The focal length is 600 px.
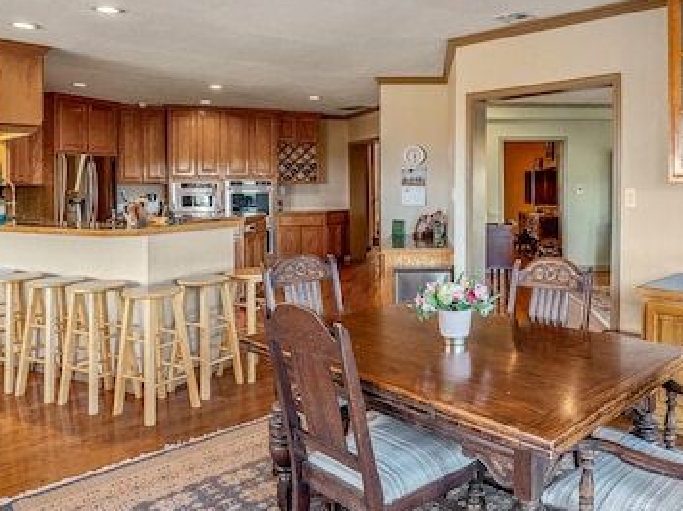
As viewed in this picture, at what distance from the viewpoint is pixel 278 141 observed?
30.1ft

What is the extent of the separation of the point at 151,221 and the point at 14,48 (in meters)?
2.05

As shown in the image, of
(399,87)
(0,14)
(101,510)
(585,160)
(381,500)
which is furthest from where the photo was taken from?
(585,160)

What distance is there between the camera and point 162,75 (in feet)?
21.1

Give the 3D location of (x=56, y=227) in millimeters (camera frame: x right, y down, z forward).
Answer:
(-1849, -212, 4395)

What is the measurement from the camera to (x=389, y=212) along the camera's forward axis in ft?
20.4

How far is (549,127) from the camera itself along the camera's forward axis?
8128 mm

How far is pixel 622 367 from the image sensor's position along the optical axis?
186 cm

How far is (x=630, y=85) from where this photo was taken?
347 centimetres

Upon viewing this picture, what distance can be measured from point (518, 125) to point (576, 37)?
4.53m

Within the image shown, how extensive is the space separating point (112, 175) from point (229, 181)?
147 cm

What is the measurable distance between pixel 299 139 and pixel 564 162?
4.06 metres

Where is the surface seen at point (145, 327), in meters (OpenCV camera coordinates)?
(-1.16, 0.42, 4.00)

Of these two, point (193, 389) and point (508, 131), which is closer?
point (193, 389)

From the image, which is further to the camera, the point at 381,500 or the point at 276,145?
the point at 276,145

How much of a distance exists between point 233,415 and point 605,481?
251 cm

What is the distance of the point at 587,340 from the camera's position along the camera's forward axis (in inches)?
86.4

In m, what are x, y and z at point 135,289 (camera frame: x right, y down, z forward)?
(-1.24, 0.19, 4.05)

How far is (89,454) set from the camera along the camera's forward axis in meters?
3.38

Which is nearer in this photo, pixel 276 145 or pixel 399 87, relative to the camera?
pixel 399 87

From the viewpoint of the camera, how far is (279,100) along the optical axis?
8.13m

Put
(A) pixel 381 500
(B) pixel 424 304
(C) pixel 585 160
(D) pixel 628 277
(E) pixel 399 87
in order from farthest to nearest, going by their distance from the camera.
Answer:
1. (C) pixel 585 160
2. (E) pixel 399 87
3. (D) pixel 628 277
4. (B) pixel 424 304
5. (A) pixel 381 500

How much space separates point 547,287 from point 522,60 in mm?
2261
